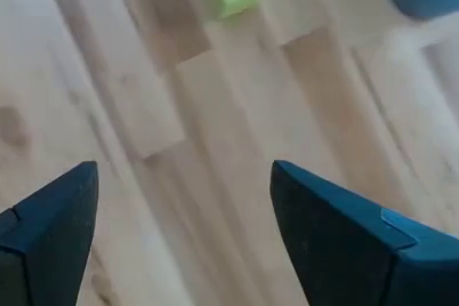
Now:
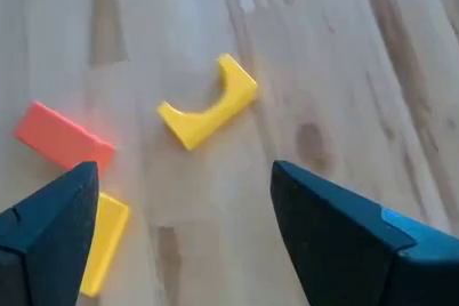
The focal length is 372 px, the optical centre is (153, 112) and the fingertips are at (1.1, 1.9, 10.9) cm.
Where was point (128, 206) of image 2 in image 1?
out of view
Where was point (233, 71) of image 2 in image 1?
out of view
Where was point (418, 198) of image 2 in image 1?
[104, 150]
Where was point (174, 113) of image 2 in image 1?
out of view
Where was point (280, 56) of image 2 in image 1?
out of view
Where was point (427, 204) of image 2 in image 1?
[112, 153]
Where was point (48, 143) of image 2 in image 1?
out of view
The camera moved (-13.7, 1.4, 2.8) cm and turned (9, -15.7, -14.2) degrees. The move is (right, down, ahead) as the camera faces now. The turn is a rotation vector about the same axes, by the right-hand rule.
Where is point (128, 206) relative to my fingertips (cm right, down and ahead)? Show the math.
Same point in image 1: out of view, so can't triangulate
Depth by eye ≈ 25.6 cm
Right of the camera = (x − centre x) × depth / focal length = (128 − 153) × 25.6 / 372 = -1.7 cm
Down from the camera = (y − centre y) × depth / focal length = (206 − 112) × 25.6 / 372 = 6.5 cm
From the fingertips = (right, down, depth) − fingertips = (-1.7, 6.5, 25.6) − (1.1, 1.9, 10.9) = (-2.8, 4.6, 14.7) cm
Between the fingers? no
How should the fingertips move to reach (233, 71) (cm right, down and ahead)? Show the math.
Same point in image 1: out of view, so can't triangulate
Depth by eye ≈ 23.8 cm
Right of the camera = (x − centre x) × depth / focal length = (233 − 153) × 23.8 / 372 = 5.1 cm
Down from the camera = (y − centre y) × depth / focal length = (71 − 112) × 23.8 / 372 = -2.6 cm
From the fingertips = (right, down, depth) − fingertips = (5.1, -2.6, 23.8) − (1.1, 1.9, 10.9) = (4.0, -4.5, 12.9) cm
Between the fingers? no
